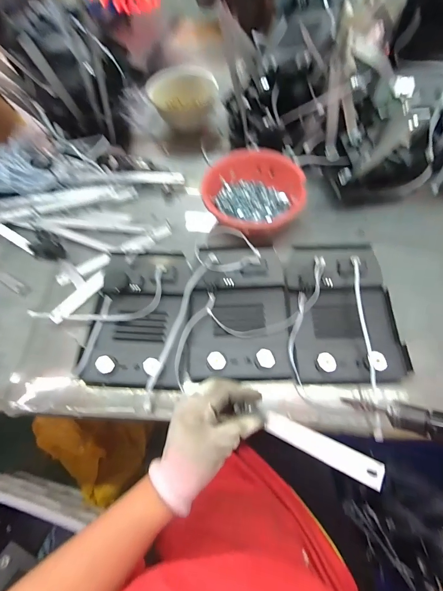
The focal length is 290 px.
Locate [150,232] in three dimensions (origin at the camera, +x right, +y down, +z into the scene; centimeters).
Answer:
(-13.5, -12.0, 55.9)

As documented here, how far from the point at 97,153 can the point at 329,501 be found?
3.536 feet

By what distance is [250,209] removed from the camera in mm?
541

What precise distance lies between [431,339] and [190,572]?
0.41 metres

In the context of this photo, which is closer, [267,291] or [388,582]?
[267,291]

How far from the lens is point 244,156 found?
55.6 cm

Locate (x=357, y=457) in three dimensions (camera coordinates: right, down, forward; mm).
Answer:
(124, 148, 268)

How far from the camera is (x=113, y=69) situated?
0.61m

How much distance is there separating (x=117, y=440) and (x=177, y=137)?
1.00 meters

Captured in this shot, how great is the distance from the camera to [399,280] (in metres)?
0.46

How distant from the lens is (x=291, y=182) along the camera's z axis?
53.3 cm

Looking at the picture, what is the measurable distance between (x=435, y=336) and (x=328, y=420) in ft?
0.64

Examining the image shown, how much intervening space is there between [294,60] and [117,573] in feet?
2.64

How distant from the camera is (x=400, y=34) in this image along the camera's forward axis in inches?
17.89

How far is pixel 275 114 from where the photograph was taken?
1.925 feet

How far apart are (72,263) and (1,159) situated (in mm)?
238

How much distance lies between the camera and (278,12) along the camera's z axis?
607 mm

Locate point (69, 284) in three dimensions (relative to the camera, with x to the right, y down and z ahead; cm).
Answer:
(-27.5, -2.1, 53.1)

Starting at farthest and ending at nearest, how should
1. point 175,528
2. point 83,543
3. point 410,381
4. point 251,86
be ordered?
point 251,86
point 410,381
point 175,528
point 83,543

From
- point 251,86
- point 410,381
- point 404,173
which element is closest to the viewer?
point 410,381

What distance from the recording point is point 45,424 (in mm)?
970

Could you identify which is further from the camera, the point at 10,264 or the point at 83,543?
the point at 10,264

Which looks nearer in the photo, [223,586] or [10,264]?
[223,586]
